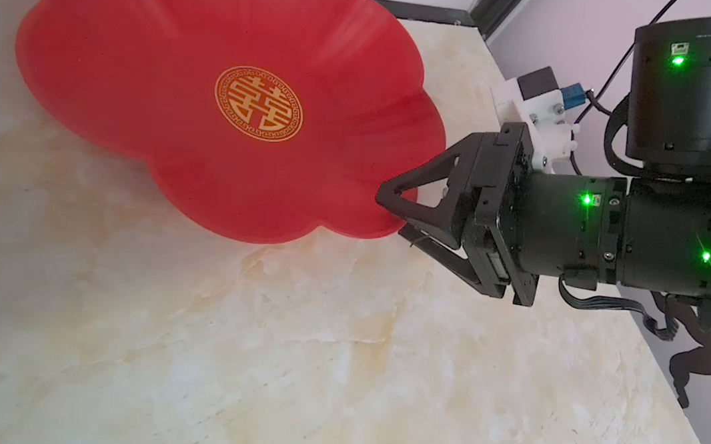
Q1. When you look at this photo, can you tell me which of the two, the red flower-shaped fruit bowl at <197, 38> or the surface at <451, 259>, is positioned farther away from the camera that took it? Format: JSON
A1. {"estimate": "red flower-shaped fruit bowl at <197, 38>"}

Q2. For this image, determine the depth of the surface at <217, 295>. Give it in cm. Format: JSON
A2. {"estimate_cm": 27.6}

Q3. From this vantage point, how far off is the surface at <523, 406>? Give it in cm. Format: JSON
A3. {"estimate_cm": 33.7}

